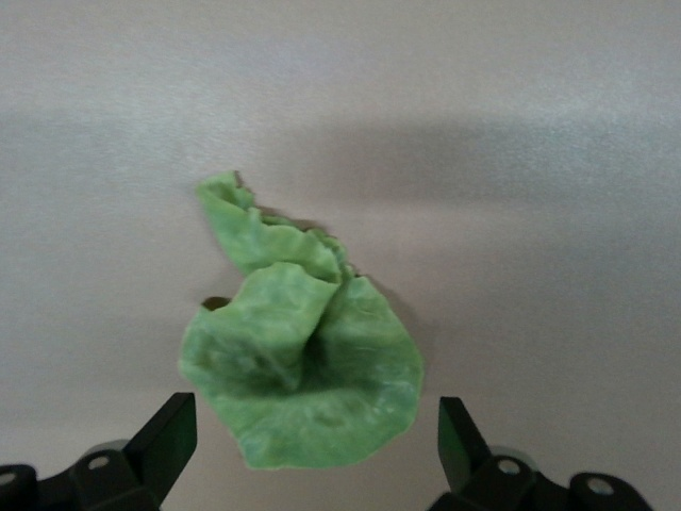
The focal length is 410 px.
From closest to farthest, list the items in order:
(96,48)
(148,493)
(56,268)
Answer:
1. (148,493)
2. (96,48)
3. (56,268)

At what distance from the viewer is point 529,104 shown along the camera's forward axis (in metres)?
0.16

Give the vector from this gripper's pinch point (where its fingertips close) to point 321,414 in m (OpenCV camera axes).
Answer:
(0.000, 0.011, 0.031)

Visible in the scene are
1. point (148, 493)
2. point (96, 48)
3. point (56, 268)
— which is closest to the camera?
point (148, 493)

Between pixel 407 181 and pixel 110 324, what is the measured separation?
147 millimetres

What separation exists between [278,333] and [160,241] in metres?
0.07

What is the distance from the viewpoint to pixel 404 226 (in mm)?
175

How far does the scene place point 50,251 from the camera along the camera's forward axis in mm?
177

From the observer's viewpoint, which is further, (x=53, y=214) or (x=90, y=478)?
(x=53, y=214)

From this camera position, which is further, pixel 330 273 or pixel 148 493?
pixel 330 273

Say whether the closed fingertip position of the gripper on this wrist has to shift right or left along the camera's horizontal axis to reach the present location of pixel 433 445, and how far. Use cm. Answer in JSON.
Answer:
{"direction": "right", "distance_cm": 5.5}

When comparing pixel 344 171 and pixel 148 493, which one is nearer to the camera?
pixel 148 493

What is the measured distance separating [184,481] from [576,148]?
241 millimetres

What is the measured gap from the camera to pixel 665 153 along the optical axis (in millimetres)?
168

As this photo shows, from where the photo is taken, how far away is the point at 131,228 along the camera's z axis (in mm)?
175

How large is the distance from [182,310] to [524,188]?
157mm

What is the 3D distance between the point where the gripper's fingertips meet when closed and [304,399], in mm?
30

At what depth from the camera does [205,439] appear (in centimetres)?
20.3

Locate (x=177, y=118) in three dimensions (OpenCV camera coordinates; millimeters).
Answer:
(-66, -56, 163)

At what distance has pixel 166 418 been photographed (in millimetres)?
132

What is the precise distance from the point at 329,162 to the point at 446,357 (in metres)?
0.10

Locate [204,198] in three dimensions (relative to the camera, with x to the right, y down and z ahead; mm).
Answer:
(-54, -24, 159)

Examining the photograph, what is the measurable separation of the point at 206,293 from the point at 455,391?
12.5 centimetres

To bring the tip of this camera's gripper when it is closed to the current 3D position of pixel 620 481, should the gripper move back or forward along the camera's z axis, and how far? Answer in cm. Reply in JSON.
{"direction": "back", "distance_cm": 6.9}

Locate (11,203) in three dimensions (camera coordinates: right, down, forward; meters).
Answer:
(-0.140, -0.024, 0.171)

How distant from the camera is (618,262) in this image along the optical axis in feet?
0.59

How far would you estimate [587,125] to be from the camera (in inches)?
6.48
